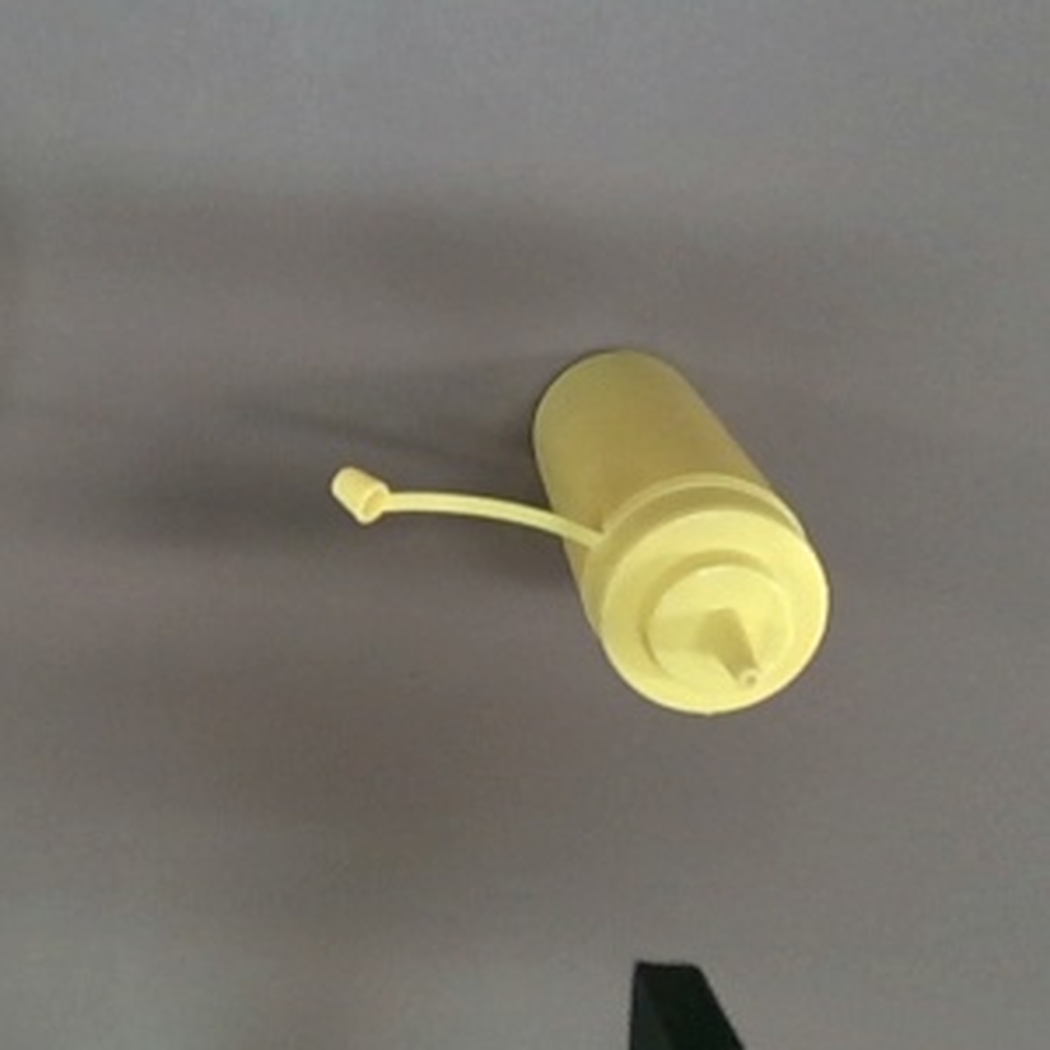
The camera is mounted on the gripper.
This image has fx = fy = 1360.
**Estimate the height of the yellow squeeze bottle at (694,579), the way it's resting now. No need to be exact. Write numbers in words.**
nineteen centimetres

